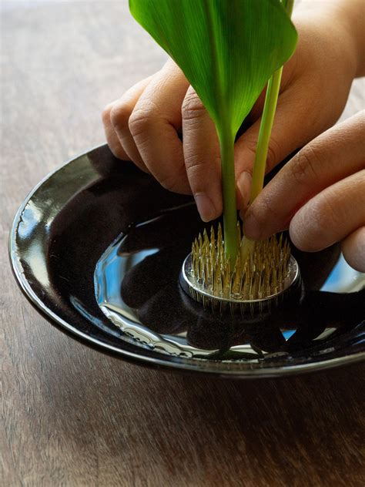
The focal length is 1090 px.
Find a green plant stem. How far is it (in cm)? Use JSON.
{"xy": [229, 195], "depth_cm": 51.4}
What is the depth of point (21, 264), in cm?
52.2
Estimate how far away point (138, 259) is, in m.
0.576
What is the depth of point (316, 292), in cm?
54.3
